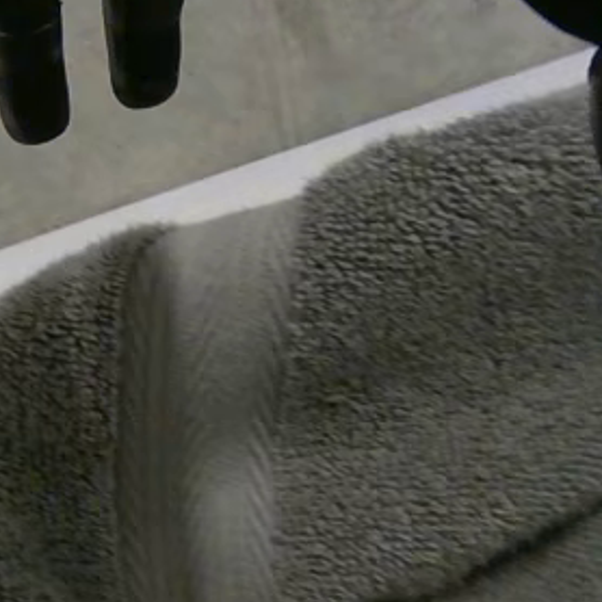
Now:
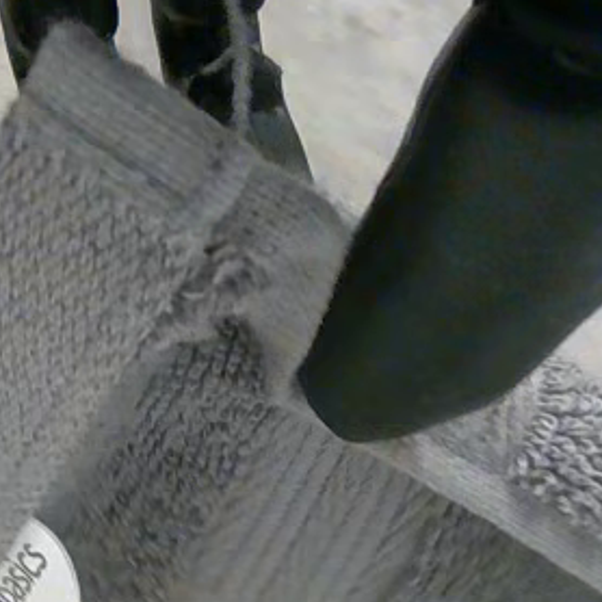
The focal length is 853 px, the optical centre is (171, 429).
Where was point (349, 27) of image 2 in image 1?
out of view
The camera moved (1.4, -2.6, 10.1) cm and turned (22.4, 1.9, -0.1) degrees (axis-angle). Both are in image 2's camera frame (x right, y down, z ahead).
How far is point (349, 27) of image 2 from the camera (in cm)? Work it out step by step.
Same point in image 1: out of view, so can't triangulate
Depth ≈ 73.5 cm
